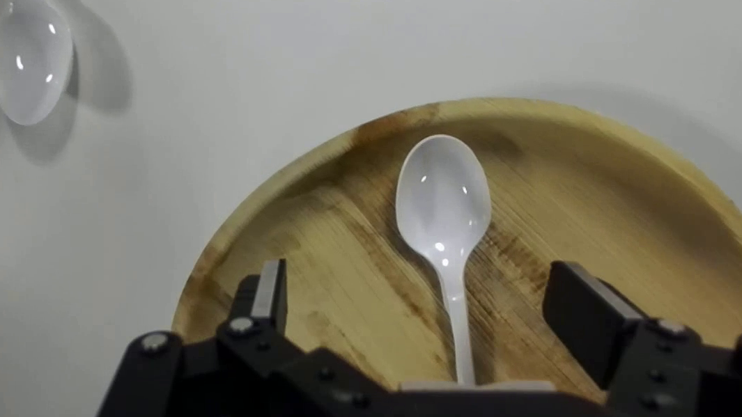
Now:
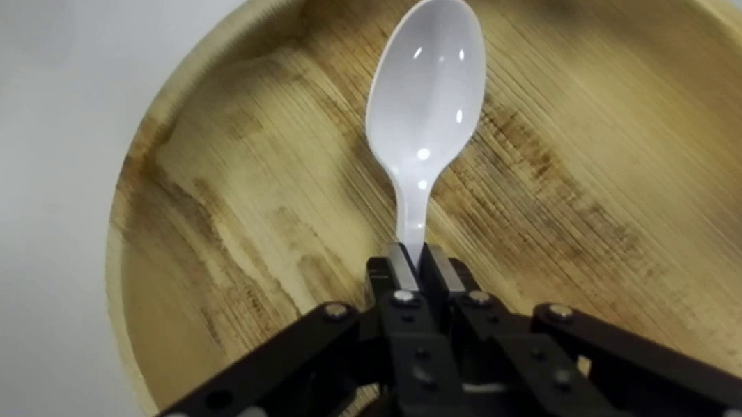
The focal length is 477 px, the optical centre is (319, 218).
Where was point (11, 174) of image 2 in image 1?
[83, 277]
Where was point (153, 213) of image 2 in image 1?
[207, 318]
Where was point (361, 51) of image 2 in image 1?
[385, 187]
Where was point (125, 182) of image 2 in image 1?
[186, 297]
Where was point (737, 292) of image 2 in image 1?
hidden
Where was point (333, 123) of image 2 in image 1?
[360, 243]
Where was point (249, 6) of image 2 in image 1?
[296, 164]
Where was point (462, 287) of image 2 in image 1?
on the gripper
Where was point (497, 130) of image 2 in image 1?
[500, 251]
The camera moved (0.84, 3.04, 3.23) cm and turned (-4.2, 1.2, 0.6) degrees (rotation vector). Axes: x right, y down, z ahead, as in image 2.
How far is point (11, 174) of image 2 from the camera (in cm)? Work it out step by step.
Match in image 1: (83, 277)
Lens distortion: small
Without the rotation = (83, 277) rotated by (4.2, -1.2, -0.6) degrees = (72, 245)
Disparity in y = 245 − 174 = 71 px
Pixels from centre = 245 − 218 = 27 px
Depth = (focal length × move down − pixels from centre × move ahead) / disparity = (477 × 3.04 − 27 × 3.23) / 71 = (1450.08 − 87.21) / 71 = 1362.87 / 71 = 19.2 cm
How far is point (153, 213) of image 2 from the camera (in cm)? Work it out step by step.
Match in image 1: (207, 318)
Lens distortion: small
Without the rotation = (207, 318) rotated by (4.2, -1.2, -0.6) degrees = (199, 284)
Disparity in y = 284 − 213 = 71 px
Pixels from centre = 284 − 218 = 66 px
Depth = (focal length × move down − pixels from centre × move ahead) / disparity = (477 × 3.04 − 66 × 3.23) / 71 = (1450.08 − 213.18) / 71 = 1236.9 / 71 = 17.4 cm
